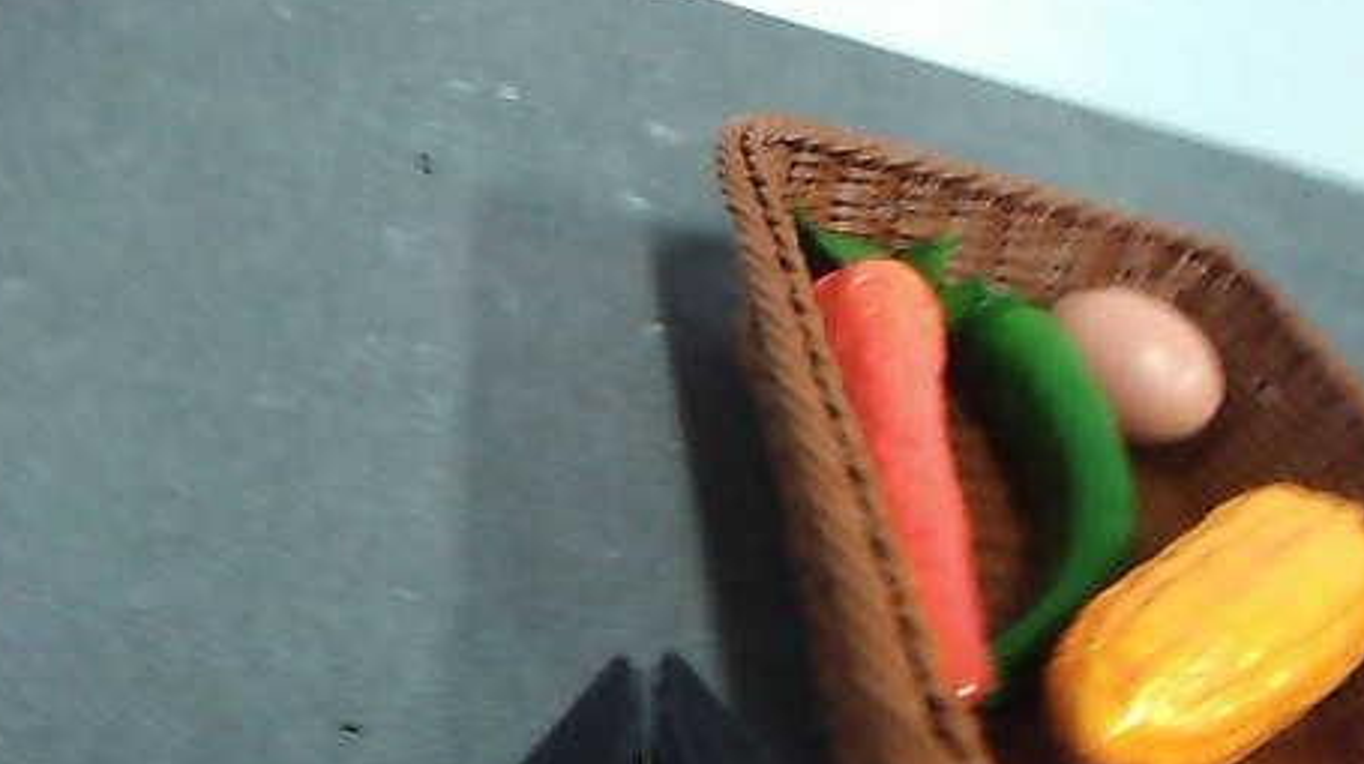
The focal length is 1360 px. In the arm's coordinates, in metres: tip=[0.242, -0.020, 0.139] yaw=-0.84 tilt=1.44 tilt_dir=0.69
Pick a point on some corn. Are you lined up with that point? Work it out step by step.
Corn: pixel (1224, 639)
Where the gripper would land, going straight down: below the picture
Offset right in the picture ≈ 0.145 m
Offset up in the picture ≈ 0.132 m
Picture right, in the arm's axes = (cos(yaw), sin(yaw)) = (cos(-0.84), sin(-0.84)) = (0.667, -0.745)
Picture up, in the arm's axes = (-sin(yaw), cos(yaw)) = (0.745, 0.667)
Move = offset right × picture right + offset up × picture up = 0.145 × (0.667, -0.745) + 0.132 × (0.745, 0.667) = (0.195, -0.020) m
New position = tip + move = (0.242, -0.020) + (0.195, -0.020) = (0.437, -0.040) m
Length of the move = √(0.195² + (-0.020)²) = 0.196 m
Lined up (within 0.02 m)? 0.196 ≥ 0.02, so no
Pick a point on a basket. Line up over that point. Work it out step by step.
Basket: pixel (867, 639)
Where the gripper would land, going straight down: below the picture
Offset right in the picture ≈ 0.057 m
Offset up in the picture ≈ 0.094 m
Picture right, in the arm's axes = (cos(yaw), sin(yaw)) = (cos(-0.84), sin(-0.84)) = (0.667, -0.745)
Picture up, in the arm's axes = (-sin(yaw), cos(yaw)) = (0.745, 0.667)
Move = offset right × picture right + offset up × picture up = 0.057 × (0.667, -0.745) + 0.094 × (0.745, 0.667) = (0.108, 0.020) m
New position = tip + move = (0.242, -0.020) + (0.108, 0.020) = (0.350, 0.000) m
Length of the move = √(0.108² + 0.020²) = 0.110 m
Lined up before the move (within 0.02 m)? 0.110 ≥ 0.02, so no
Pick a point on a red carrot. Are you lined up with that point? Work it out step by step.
Red carrot: pixel (912, 459)
Where the gripper would land, going straight down: below the picture
Offset right in the picture ≈ 0.088 m
Offset up in the picture ≈ 0.188 m
Picture right, in the arm's axes = (cos(yaw), sin(yaw)) = (cos(-0.84), sin(-0.84)) = (0.667, -0.745)
Picture up, in the arm's axes = (-sin(yaw), cos(yaw)) = (0.745, 0.667)
Move = offset right × picture right + offset up × picture up = 0.088 × (0.667, -0.745) + 0.188 × (0.745, 0.667) = (0.199, 0.060) m
New position = tip + move = (0.242, -0.020) + (0.199, 0.060) = (0.441, 0.040) m
Length of the move = √(0.199² + 0.060²) = 0.208 m
Lined up (within 0.02 m)? 0.208 ≥ 0.02, so no
